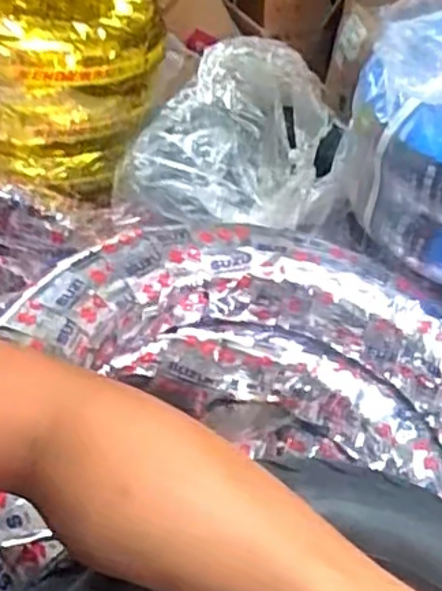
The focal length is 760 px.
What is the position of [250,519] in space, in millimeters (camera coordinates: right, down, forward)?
(14, 109, 366)

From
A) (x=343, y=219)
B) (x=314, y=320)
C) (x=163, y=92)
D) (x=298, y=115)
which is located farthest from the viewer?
(x=163, y=92)

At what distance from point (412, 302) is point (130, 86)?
0.606 meters

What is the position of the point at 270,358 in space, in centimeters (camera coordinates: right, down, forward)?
(5.6, 7.0, 84.2)

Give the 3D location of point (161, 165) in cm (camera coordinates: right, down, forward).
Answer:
(-8.2, -18.1, 110.0)

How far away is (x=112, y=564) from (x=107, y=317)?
1.158 ft

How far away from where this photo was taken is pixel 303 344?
0.858 metres

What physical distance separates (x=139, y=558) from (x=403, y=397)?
19.95 inches

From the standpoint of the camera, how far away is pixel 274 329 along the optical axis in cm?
84.9

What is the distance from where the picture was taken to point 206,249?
790mm

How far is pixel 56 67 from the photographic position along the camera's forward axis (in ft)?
3.580

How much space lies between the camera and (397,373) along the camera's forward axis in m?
0.814

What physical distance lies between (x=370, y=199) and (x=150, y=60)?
526 millimetres

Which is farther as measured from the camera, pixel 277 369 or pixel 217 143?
pixel 217 143

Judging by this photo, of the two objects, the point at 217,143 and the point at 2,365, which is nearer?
the point at 2,365

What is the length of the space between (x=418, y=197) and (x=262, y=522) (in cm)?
47.4

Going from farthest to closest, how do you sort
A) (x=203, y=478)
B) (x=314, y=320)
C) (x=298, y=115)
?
(x=298, y=115) → (x=314, y=320) → (x=203, y=478)

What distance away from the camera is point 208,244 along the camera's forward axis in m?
0.796

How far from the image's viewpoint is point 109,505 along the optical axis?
37.2cm

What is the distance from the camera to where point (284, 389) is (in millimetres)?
857

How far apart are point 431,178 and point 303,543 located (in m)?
0.470

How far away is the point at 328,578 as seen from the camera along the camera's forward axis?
13.96 inches

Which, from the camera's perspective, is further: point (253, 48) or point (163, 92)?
point (163, 92)
